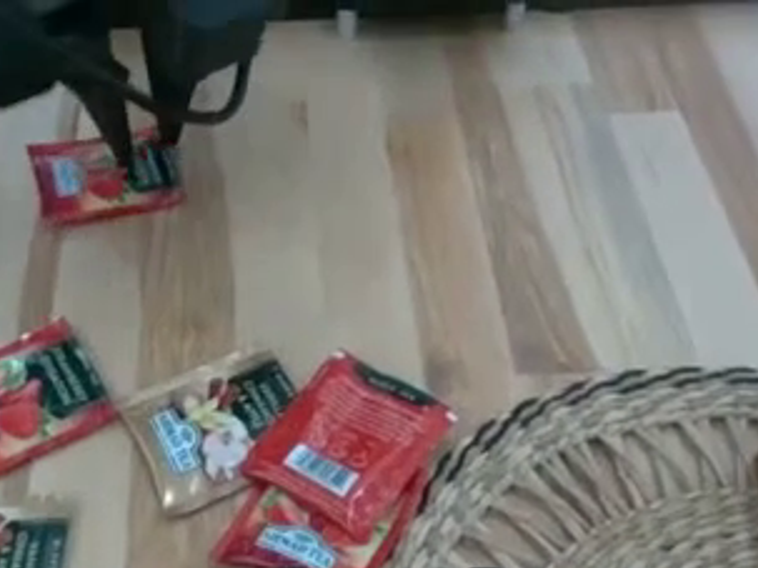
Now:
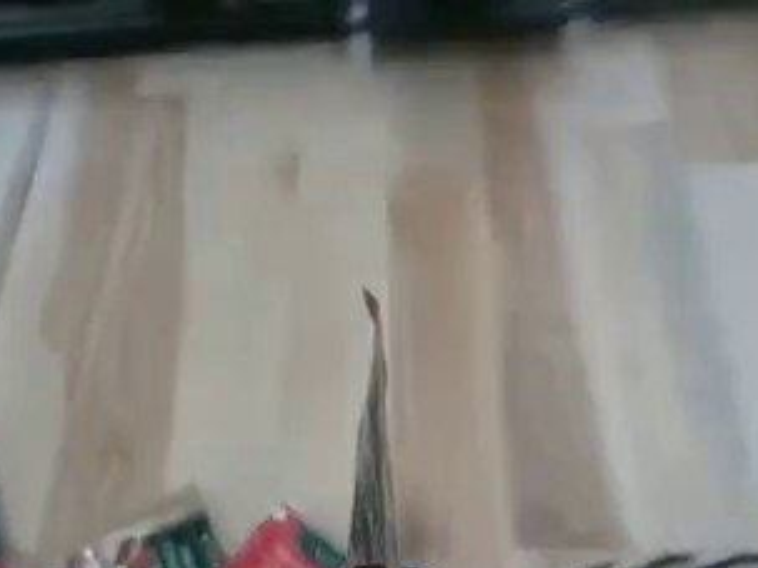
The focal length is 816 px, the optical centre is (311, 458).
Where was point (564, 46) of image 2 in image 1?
[507, 25]
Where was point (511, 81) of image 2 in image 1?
[469, 50]
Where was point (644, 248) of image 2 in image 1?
[585, 171]
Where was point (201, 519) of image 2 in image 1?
[272, 364]
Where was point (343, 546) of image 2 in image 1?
[390, 375]
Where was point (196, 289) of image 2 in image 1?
[238, 202]
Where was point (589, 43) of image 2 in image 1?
[526, 23]
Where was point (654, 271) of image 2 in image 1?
[594, 186]
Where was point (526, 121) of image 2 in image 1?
[485, 81]
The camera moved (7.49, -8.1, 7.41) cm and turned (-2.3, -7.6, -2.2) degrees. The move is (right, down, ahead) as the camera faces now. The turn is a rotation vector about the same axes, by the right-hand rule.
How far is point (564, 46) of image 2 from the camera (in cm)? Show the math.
Same point in image 1: (507, 25)
Lens distortion: small
Corrected for the turn = (507, 25) rotated by (2.3, 7.6, 2.2) degrees = (651, -28)
Shift in x = 651 - 564 = 87 px
Pixels from centre = 651 - 311 = 340 px
Depth = (focal length * move right - pixels from centre * move ahead) / shift = (816 * 7.49 - 340 * 7.41) / 87 = (6111.84 - 2519.4) / 87 = 3592.44 / 87 = 41.3 cm
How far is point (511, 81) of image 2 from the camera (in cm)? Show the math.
Same point in image 1: (469, 50)
Lens distortion: small
Corrected for the turn = (469, 50) rotated by (2.3, 7.6, 2.2) degrees = (607, 1)
Shift in x = 607 - 511 = 96 px
Pixels from centre = 607 - 311 = 296 px
Depth = (focal length * move right - pixels from centre * move ahead) / shift = (816 * 7.49 - 296 * 7.41) / 96 = (6111.84 - 2193.36) / 96 = 3918.48 / 96 = 40.8 cm
